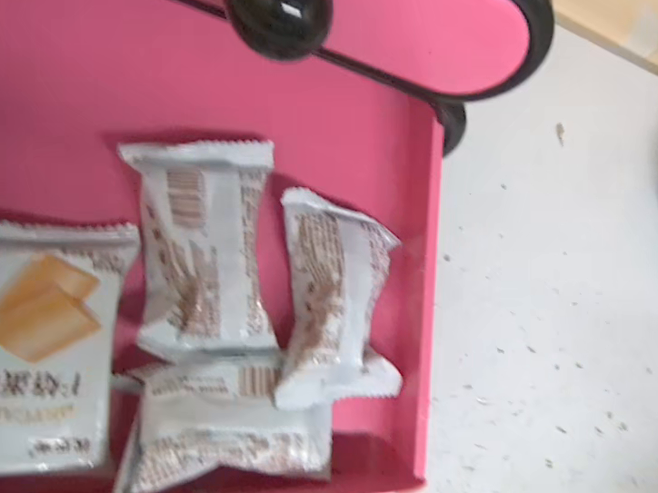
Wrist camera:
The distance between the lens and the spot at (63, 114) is 9.8 inches.
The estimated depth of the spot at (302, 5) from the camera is 7.4 inches.
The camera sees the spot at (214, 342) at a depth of 9.5 inches.
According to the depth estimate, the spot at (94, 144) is 9.9 inches from the camera.
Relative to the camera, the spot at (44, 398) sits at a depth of 8.9 inches.
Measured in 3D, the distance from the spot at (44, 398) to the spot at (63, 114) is 3.6 inches.
